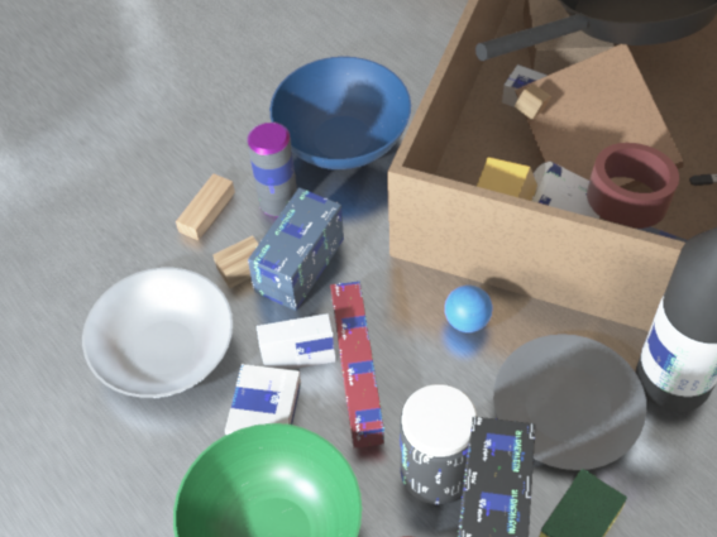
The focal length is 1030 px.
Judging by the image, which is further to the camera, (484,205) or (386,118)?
(386,118)

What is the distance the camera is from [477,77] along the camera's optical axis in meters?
1.494

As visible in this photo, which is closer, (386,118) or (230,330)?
(230,330)

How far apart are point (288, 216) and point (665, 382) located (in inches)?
19.03

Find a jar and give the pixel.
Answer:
(435, 442)

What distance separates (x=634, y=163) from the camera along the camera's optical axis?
1.253m

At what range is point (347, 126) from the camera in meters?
1.449

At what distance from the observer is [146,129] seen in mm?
1466

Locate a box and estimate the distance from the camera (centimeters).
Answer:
[263, 397], 118.6 centimeters

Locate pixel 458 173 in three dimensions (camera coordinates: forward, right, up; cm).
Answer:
(139.5, 13.5, 12.8)

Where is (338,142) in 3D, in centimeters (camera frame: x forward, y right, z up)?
(143.4, -2.8, 17.6)

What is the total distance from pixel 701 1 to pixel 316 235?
0.629m

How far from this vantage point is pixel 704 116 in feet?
4.711

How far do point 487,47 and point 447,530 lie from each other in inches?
22.91

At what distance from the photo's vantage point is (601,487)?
1106mm

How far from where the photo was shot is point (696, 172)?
1382mm

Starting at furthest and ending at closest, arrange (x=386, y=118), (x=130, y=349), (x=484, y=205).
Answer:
(x=386, y=118), (x=130, y=349), (x=484, y=205)

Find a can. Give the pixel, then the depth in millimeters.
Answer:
(272, 166), 1279 millimeters

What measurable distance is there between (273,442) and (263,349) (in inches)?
4.44

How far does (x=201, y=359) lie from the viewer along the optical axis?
1.243 m
